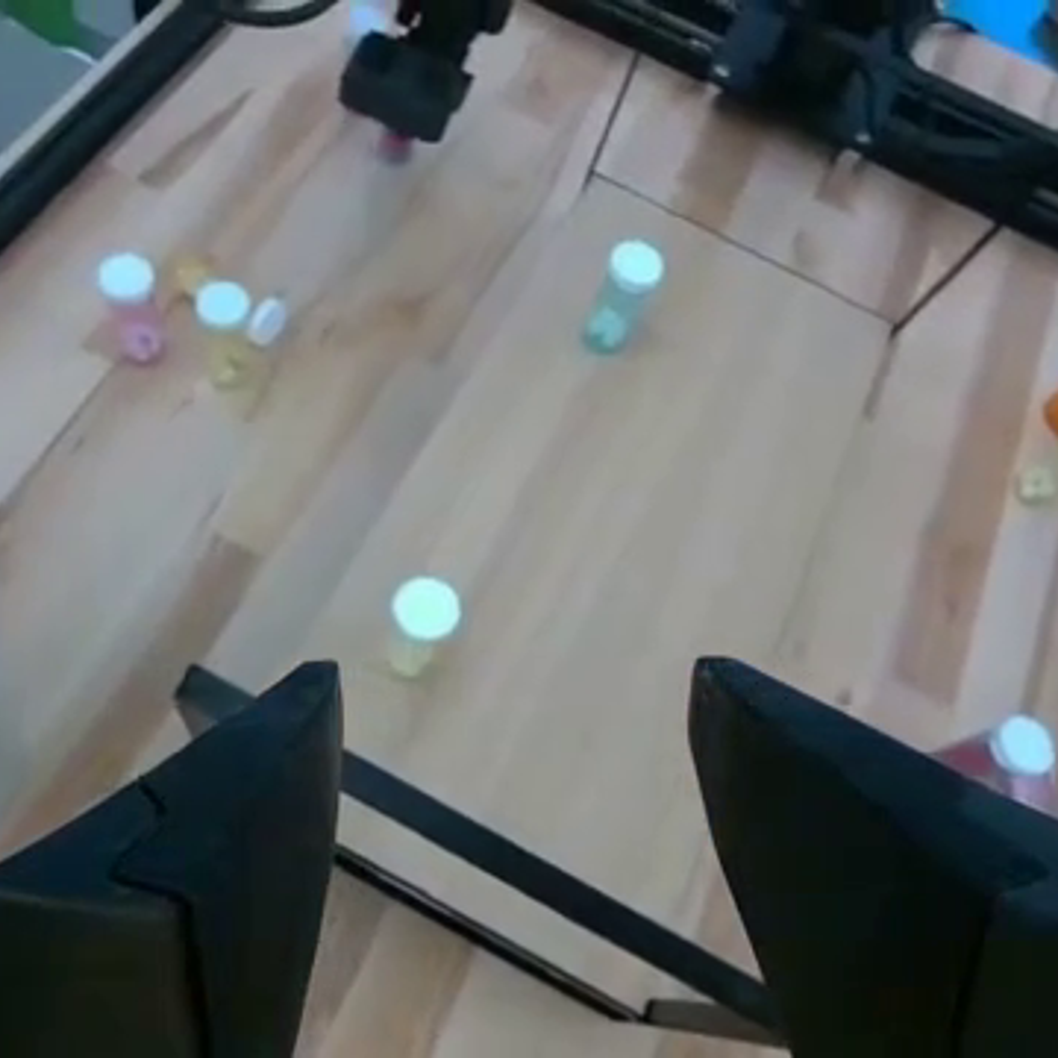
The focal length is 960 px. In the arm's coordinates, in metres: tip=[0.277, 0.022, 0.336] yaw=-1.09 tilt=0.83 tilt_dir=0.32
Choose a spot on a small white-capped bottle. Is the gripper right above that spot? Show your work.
Small white-capped bottle: pixel (633, 280)
Going straight down, the gripper lands at: (322, 931)
Offset right in the picture ~ 0.127 m
Offset up in the picture ~ 0.281 m
Picture right, in the arm's axes = (cos(yaw), sin(yaw)) = (cos(-1.09), sin(-1.09)) = (0.462, -0.887)
Picture up, in the arm's axes = (-sin(yaw), cos(yaw)) = (0.887, 0.462)
Move = offset right * picture right + offset up * picture up = 0.127 * (0.462, -0.887) + 0.281 * (0.887, 0.462) = (0.308, 0.017) m
Target = tip + move = (0.277, 0.022) + (0.308, 0.017) = (0.585, 0.039) m
Distance to move = sqrt(0.308**2 + 0.017**2) = 0.308 m
Lined up (within 0.02 m)? 0.308 >= 0.02, so no
